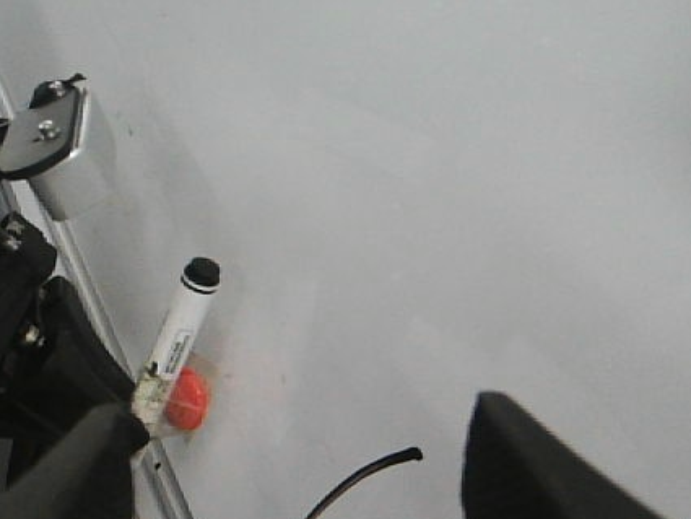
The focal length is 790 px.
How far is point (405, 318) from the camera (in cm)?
25.6
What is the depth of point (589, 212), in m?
0.20
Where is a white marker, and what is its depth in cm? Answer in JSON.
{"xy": [199, 282], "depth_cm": 32.4}
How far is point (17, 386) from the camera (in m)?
0.30
